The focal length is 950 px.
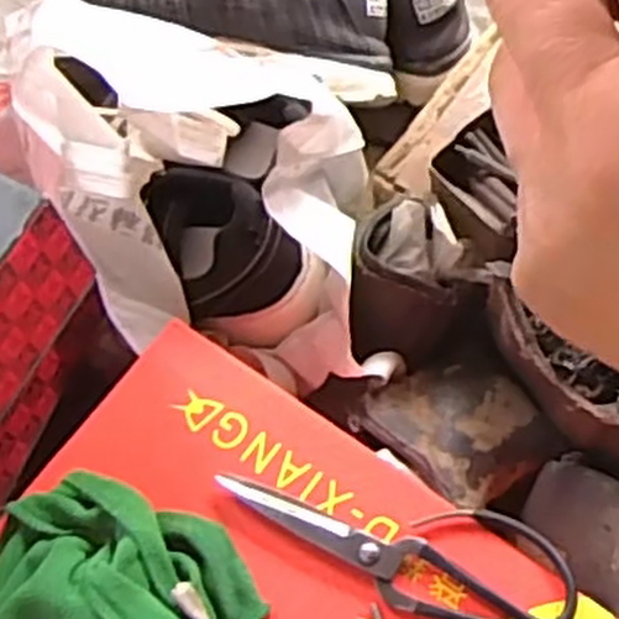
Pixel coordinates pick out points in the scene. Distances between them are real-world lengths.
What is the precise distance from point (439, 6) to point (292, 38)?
107mm

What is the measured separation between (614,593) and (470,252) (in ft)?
0.782

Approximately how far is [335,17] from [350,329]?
0.226 m

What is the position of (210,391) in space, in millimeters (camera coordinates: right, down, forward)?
(-55, 47, 549)

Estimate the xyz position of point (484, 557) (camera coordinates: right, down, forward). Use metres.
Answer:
(0.093, 0.133, 0.490)

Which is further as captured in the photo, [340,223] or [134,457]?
[340,223]

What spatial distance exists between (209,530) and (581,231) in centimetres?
35.5

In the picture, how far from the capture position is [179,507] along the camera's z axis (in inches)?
20.29

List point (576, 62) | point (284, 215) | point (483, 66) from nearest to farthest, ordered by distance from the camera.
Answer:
point (576, 62)
point (284, 215)
point (483, 66)

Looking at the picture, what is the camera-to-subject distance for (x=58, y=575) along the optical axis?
458mm

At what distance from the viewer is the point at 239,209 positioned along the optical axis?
58.8cm

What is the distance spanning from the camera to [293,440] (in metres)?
0.532

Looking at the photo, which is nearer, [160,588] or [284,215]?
[160,588]

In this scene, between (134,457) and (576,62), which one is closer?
(576,62)

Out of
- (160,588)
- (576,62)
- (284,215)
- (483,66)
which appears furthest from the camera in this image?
(483,66)

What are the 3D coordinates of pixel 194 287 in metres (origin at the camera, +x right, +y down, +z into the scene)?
(-0.071, -0.013, 0.618)

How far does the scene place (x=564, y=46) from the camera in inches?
7.58

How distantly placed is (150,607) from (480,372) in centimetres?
27.4

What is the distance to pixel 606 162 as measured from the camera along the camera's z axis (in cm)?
17.8

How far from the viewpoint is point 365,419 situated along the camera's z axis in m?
0.596

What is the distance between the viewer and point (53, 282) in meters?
0.508

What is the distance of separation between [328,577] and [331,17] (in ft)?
1.275

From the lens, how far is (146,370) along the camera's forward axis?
1.826 feet
